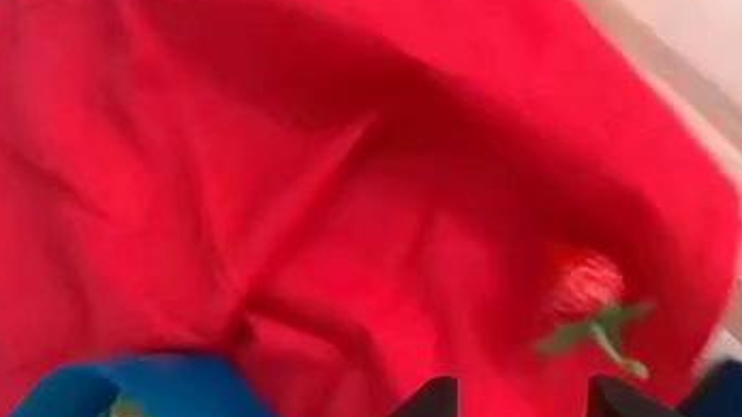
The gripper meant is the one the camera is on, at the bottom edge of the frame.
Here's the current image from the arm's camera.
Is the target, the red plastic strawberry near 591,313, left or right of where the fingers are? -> right
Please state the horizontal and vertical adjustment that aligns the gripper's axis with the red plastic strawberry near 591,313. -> 27 millimeters to the right / 26 millimeters down
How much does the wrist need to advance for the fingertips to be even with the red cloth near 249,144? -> 151 millimeters
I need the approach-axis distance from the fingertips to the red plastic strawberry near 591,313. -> 99 millimeters
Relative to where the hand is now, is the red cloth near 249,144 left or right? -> left
